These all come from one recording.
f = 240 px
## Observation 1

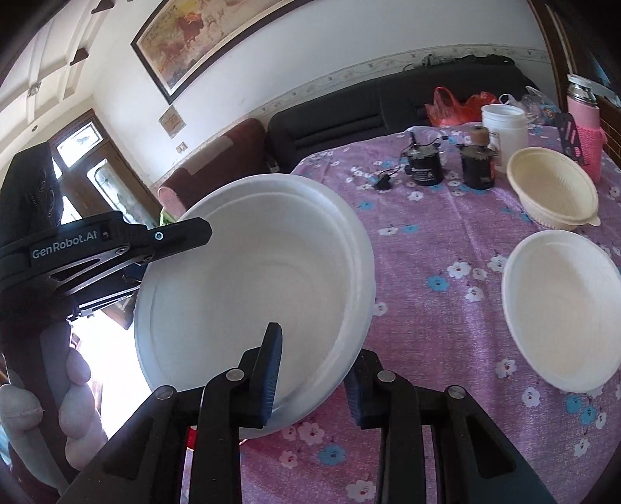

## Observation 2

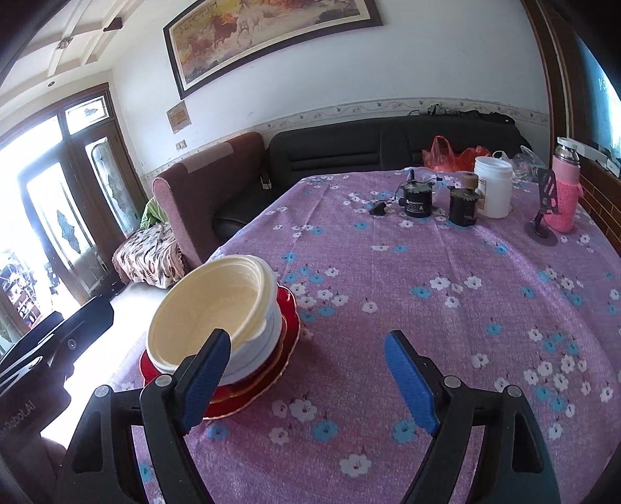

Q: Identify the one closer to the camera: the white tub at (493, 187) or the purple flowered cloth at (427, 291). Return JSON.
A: {"estimate": "purple flowered cloth"}
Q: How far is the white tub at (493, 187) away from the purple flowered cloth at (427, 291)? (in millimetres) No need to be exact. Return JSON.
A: {"estimate_mm": 264}
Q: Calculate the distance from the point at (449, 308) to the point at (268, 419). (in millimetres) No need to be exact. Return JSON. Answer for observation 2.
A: {"estimate_mm": 233}
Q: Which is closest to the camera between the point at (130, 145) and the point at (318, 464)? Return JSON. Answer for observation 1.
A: {"estimate": "point at (318, 464)"}
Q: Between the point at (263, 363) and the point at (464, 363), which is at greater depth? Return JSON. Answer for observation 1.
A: {"estimate": "point at (464, 363)"}
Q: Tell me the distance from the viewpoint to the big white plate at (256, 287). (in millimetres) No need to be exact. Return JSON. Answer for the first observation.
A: {"estimate_mm": 163}
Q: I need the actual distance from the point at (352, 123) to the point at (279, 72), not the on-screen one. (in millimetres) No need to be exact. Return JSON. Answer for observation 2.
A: {"estimate_mm": 741}
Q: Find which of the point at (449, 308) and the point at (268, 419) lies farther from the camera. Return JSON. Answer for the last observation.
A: {"estimate": "point at (449, 308)"}
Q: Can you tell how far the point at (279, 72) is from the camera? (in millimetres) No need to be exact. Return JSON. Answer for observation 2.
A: {"estimate_mm": 1353}
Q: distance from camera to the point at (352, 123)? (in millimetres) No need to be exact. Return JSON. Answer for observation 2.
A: {"estimate_mm": 1355}
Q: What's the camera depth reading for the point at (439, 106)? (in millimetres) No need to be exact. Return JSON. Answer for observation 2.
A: {"estimate_mm": 1121}
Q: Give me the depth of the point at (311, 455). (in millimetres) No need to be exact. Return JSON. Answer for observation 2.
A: {"estimate_mm": 158}
